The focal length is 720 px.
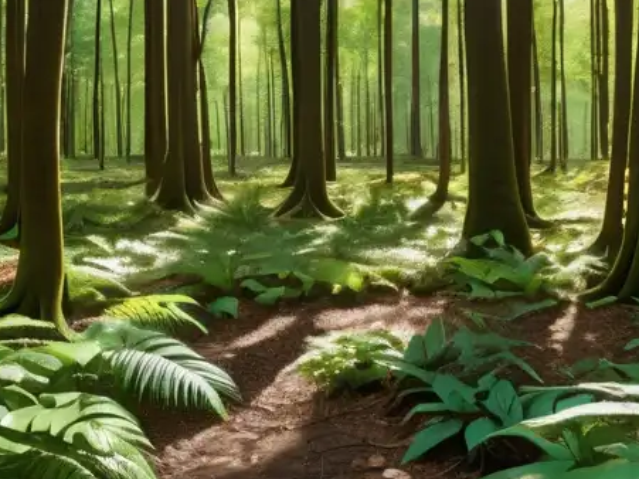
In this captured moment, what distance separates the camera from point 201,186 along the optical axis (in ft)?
42.2

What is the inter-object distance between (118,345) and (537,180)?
1551 centimetres

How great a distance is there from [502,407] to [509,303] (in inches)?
132

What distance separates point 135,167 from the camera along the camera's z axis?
2207 centimetres

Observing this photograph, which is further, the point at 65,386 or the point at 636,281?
the point at 636,281

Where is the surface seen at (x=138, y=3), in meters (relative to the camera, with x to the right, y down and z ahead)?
(-8.48, -11.06, 32.59)

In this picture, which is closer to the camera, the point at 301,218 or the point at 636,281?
the point at 636,281

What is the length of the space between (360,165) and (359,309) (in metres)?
19.2

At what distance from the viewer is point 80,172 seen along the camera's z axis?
1955 cm

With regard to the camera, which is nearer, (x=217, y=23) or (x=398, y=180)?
(x=398, y=180)

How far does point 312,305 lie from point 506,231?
2600 millimetres

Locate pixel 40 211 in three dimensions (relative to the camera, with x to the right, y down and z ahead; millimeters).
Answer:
(-2074, -219, 5306)

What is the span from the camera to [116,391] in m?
4.14

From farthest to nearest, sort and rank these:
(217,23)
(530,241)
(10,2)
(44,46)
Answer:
(217,23) → (10,2) → (530,241) → (44,46)

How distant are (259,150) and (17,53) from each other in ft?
119

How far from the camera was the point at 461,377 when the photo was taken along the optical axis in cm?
410

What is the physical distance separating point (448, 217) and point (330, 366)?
7487 millimetres

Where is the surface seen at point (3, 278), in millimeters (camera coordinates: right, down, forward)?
(-3159, 368, 7192)

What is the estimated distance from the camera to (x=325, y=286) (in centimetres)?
745

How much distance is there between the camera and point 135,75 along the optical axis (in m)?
38.6

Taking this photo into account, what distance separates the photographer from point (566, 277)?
7.13 metres

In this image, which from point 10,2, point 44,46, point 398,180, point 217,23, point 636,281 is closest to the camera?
point 44,46

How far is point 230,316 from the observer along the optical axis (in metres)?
6.65
